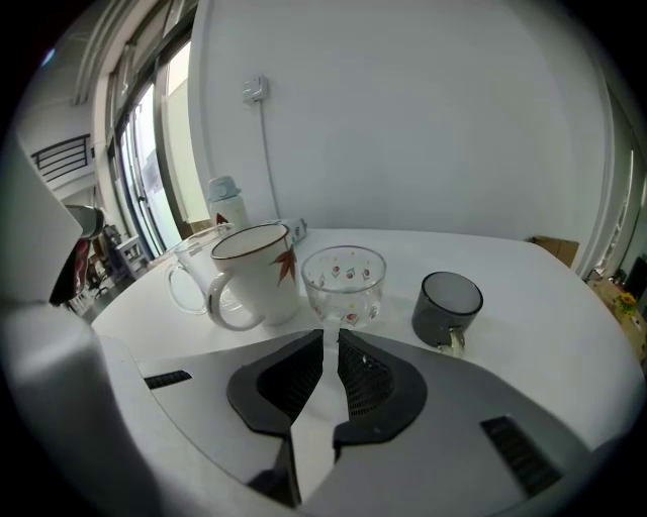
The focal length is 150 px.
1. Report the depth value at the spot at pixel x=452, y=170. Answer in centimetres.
34.8 centimeters
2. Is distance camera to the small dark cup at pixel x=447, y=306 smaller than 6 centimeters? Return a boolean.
false
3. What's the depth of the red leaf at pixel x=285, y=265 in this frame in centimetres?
12.8 centimeters
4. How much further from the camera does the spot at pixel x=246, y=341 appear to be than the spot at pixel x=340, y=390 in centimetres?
4.5 centimeters
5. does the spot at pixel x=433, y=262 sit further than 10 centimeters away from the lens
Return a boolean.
true
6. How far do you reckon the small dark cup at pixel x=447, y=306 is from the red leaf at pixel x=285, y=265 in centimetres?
13.5 centimeters
